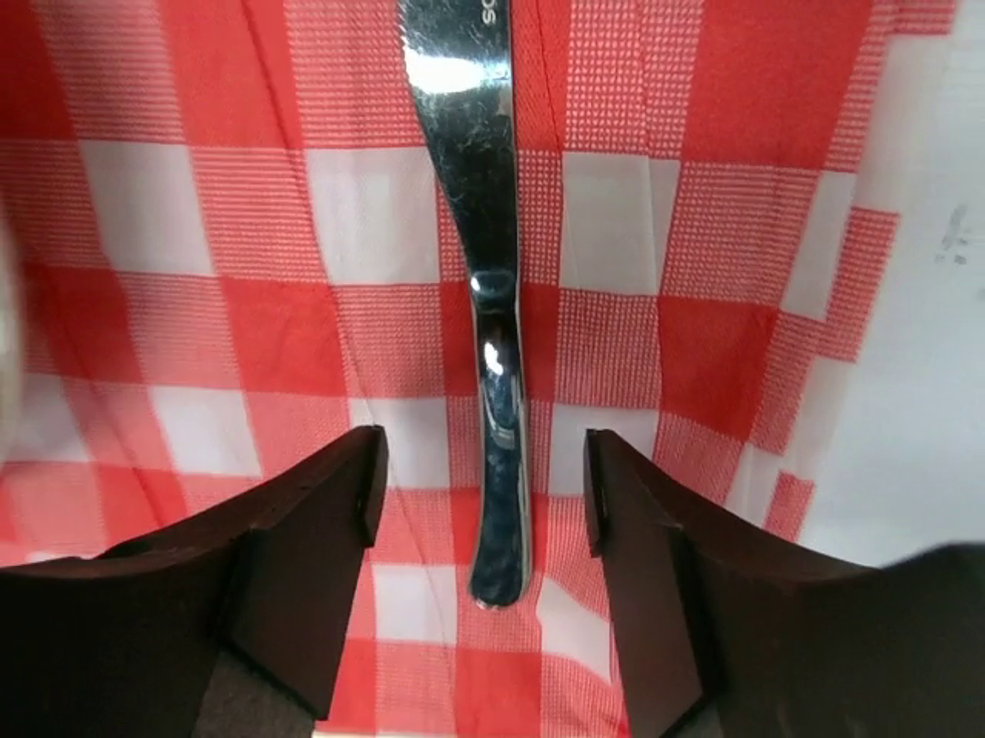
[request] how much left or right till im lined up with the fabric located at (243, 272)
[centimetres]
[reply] left: 5.8
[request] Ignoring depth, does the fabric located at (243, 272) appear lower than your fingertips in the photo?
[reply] No
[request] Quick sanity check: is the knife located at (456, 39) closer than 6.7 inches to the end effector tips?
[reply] Yes
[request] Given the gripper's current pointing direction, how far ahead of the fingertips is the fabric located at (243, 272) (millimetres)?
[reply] 30
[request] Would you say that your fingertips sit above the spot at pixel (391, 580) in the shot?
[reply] Yes
